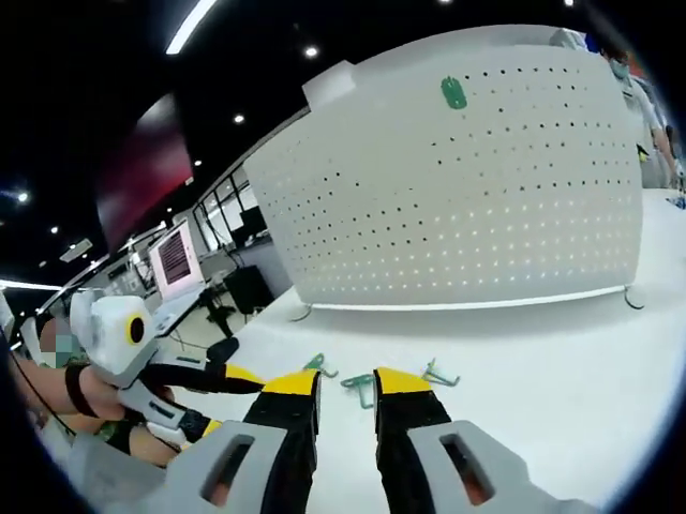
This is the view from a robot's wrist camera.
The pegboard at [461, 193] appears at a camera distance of 0.8 feet.
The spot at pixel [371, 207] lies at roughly 1.1 feet from the camera.
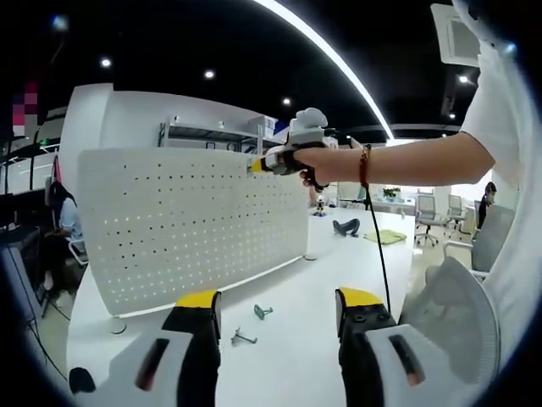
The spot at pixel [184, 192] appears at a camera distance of 1.2 feet.
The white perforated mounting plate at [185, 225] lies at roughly 1.2 feet from the camera.
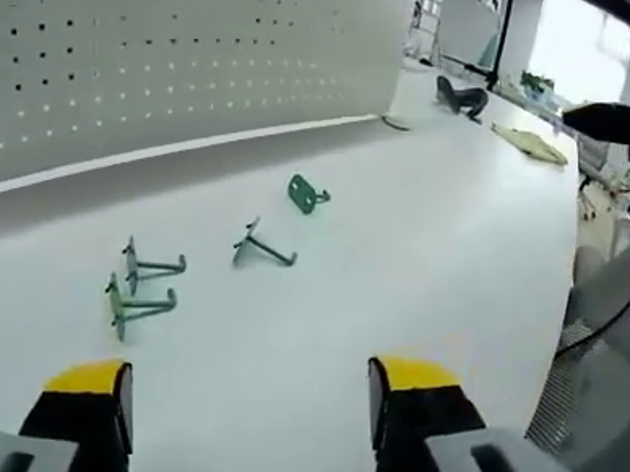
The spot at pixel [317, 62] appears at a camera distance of 1.4 feet.
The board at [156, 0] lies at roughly 0.8 feet from the camera.
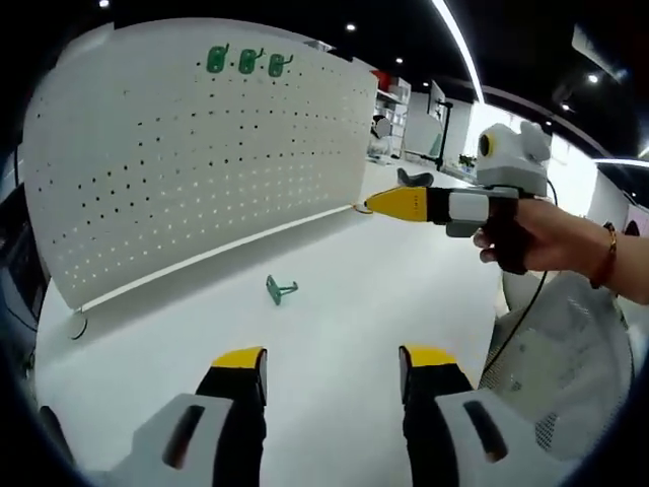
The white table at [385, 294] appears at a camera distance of 1.0 feet.
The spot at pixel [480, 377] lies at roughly 0.6 feet from the camera.
